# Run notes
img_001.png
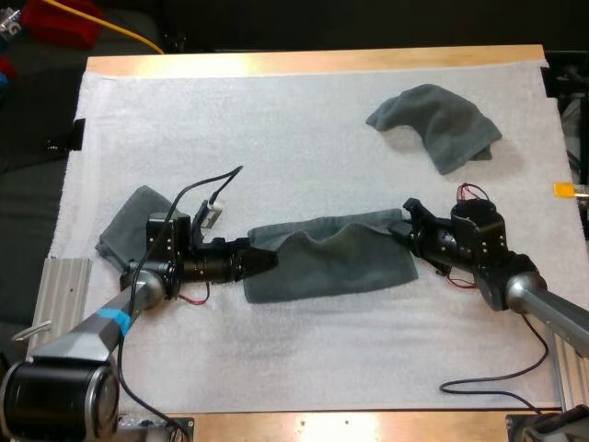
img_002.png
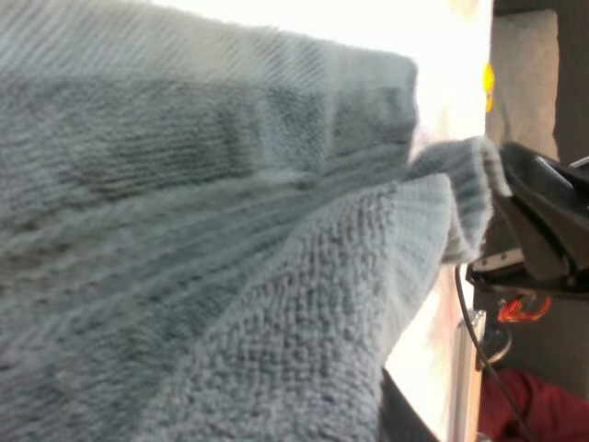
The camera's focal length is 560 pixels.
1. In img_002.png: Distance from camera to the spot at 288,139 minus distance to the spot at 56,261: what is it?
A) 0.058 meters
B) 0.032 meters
A
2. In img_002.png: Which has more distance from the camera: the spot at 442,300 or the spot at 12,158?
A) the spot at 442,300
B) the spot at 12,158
A
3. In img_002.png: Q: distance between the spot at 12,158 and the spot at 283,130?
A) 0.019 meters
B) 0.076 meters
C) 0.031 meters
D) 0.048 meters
B
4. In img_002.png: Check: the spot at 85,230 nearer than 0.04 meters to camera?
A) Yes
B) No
B
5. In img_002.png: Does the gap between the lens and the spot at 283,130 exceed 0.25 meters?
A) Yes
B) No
B
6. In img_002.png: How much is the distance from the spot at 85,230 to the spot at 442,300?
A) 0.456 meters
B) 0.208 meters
A
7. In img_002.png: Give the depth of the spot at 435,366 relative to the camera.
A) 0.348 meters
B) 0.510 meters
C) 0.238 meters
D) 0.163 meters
B
